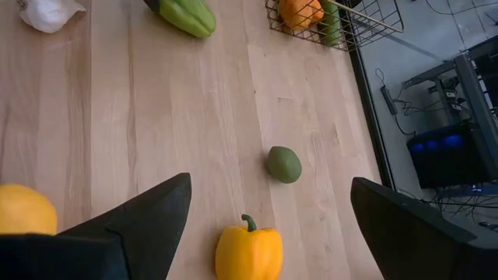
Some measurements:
If a robot misplaced the green fruit at pixel column 284, row 163 onto the garlic bulb's location, which direction in the image fixes it, left or right?
A: left
B: right
B
Which side of the image centre is crowded by the garlic bulb, left or right?
A: right
B: left
B
